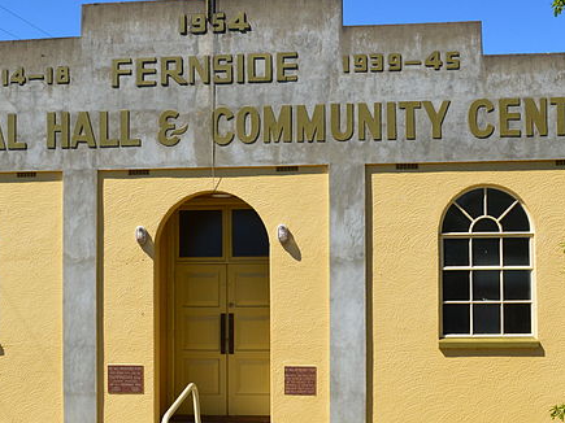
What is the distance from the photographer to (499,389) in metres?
10.1

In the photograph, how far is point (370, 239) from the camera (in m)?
10.3

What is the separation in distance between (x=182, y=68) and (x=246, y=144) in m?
1.22

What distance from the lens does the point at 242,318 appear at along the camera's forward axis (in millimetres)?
11602

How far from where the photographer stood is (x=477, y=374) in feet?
33.1

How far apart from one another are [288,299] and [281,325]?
0.31 m

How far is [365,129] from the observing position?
10.4 metres

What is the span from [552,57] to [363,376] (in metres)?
4.23

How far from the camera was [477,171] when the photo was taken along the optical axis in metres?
10.3

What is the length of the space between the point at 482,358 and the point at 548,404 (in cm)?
87

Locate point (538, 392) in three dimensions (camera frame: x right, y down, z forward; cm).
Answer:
(285, 202, 1006)

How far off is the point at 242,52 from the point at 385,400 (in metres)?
4.37

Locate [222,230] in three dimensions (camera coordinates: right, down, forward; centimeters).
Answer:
(-78, 24, 1171)

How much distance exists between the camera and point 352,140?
10.4 meters

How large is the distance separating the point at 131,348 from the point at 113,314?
454 mm

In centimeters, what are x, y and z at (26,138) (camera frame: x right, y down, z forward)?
(-312, -90, 1092)

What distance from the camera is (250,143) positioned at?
10.5 meters

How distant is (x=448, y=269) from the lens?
33.7 feet
